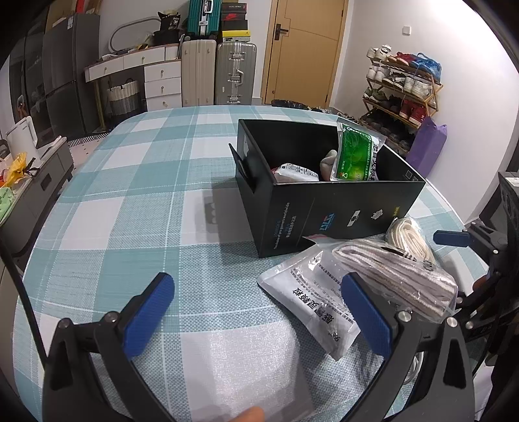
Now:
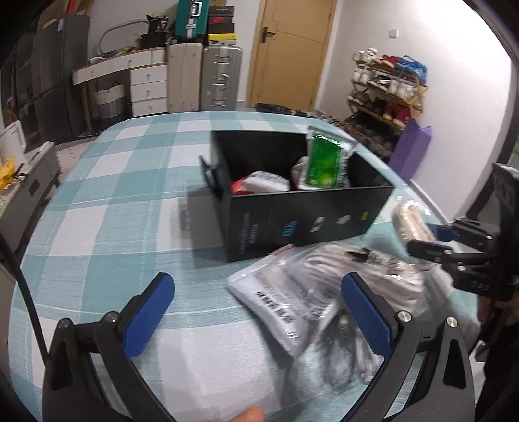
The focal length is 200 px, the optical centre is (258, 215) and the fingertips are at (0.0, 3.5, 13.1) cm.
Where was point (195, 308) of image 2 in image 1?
[225, 309]
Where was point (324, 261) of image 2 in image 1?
[363, 255]
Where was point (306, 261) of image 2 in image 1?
[344, 256]
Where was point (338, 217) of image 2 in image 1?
[373, 211]
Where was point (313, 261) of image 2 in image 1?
[352, 256]
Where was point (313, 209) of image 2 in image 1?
[350, 202]
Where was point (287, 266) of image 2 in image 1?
[324, 261]
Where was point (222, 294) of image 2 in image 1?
[255, 292]
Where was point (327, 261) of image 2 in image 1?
[366, 255]
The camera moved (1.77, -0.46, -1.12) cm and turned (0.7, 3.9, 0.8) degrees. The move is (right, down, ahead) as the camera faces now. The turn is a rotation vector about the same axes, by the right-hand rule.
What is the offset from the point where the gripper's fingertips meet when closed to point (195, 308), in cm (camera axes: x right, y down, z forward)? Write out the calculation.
Same point in image 1: (225, 309)
Lens distortion: too large to triangulate
Depth ≈ 13.6 cm
Right of the camera ≈ -4.9 cm
Down from the camera ≈ 7.1 cm
From the fingertips = (right, down, depth) - fingertips = (-4.9, 7.1, 13.6) - (0.0, 3.5, 13.1) = (-4.9, 3.6, 0.5) cm
Between the fingers? no
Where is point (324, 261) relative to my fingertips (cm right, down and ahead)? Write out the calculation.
Same point in image 1: (363, 255)
Lens distortion: too large to triangulate
Depth ≈ 13.8 cm
Right of the camera ≈ 4.8 cm
Down from the camera ≈ 3.3 cm
From the fingertips = (right, down, depth) - fingertips = (4.8, 3.3, 13.8) - (0.0, 3.5, 13.1) = (4.8, -0.2, 0.7) cm
Between the fingers? maybe
